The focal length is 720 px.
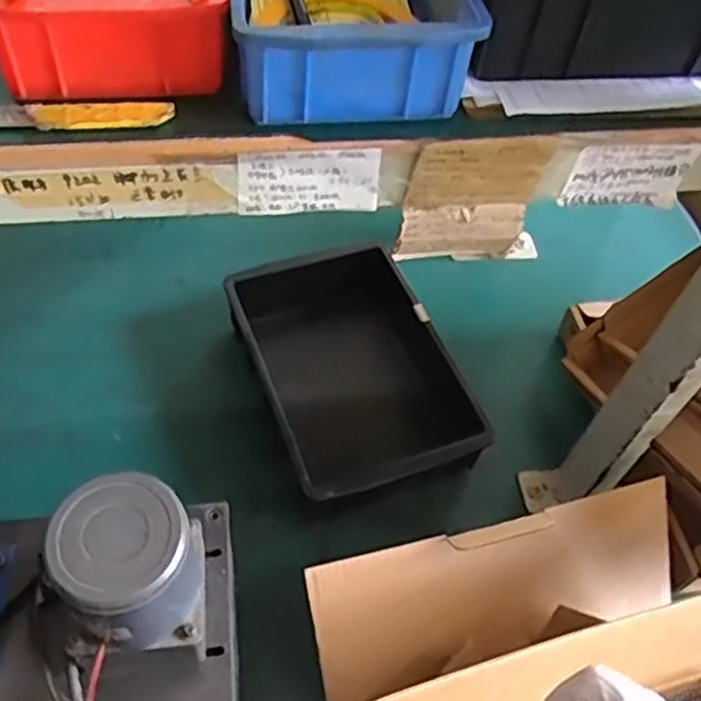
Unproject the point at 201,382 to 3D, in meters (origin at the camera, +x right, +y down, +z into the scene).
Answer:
(-0.173, 0.037, 0.829)

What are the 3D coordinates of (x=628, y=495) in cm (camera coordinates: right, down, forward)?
(24.2, 12.7, 64.6)

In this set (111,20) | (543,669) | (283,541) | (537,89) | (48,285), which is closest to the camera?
(111,20)

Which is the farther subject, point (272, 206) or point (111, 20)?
point (272, 206)

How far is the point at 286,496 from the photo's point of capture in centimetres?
74.4

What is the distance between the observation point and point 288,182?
0.425m

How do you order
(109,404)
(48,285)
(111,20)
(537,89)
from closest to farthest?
(111,20)
(537,89)
(109,404)
(48,285)

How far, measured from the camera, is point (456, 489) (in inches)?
30.52

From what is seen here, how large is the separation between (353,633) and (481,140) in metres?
0.400

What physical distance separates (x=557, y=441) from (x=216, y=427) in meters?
0.385

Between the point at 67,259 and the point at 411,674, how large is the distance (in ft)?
2.132

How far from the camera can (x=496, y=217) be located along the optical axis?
1.528ft

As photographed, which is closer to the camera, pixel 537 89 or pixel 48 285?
pixel 537 89

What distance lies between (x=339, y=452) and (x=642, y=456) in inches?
11.35

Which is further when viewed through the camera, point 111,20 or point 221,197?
point 221,197

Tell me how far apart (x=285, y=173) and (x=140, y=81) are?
9.5 cm

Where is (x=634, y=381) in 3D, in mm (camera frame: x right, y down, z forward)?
(246, 27, 641)

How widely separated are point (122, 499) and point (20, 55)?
0.811ft

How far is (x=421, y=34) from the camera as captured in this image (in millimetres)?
365

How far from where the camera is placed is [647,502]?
653 millimetres

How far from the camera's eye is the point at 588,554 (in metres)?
0.630

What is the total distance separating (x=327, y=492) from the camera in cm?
66.3

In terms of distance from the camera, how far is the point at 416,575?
1.958 ft
